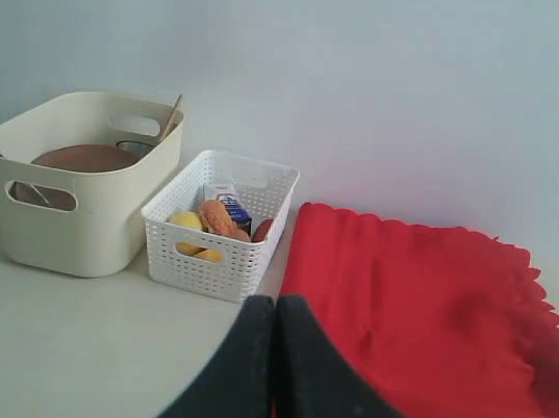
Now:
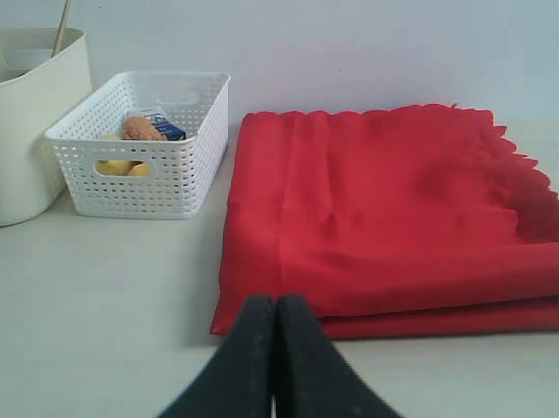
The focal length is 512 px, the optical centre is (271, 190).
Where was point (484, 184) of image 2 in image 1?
[509, 330]
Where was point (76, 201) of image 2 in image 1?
[151, 267]
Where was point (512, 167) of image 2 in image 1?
[538, 319]
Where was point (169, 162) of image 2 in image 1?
[238, 257]
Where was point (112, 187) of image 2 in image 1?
[185, 265]
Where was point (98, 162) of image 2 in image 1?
[179, 243]
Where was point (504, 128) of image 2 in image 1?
[538, 272]
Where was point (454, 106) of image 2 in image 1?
[496, 239]
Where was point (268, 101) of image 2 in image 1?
[326, 195]
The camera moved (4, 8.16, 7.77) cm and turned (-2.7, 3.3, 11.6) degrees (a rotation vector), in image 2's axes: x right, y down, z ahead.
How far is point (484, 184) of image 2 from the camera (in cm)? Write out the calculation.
In image 1: (509, 330)
Lens distortion: small
Corrected for the turn = (509, 330) rotated by (2.7, -3.3, -11.6) degrees = (492, 256)
Disparity in y = 256 - 184 = 72 px
Pixels from centre = 256 - 190 = 66 px
Depth = (focal length * move down - pixels from centre * move ahead) / disparity = (512 * 8.16 - 66 * 7.77) / 72 = (4177.92 - 512.82) / 72 = 3665.1 / 72 = 50.9 cm
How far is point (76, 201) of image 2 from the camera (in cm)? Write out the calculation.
In image 1: (151, 267)
Lens distortion: small
Corrected for the turn = (151, 267) rotated by (2.7, -3.3, -11.6) degrees = (136, 269)
Disparity in y = 269 - 201 = 68 px
Pixels from centre = 269 - 190 = 79 px
Depth = (focal length * move down - pixels from centre * move ahead) / disparity = (512 * 8.16 - 79 * 7.77) / 68 = (4177.92 - 613.83) / 68 = 3564.09 / 68 = 52.4 cm
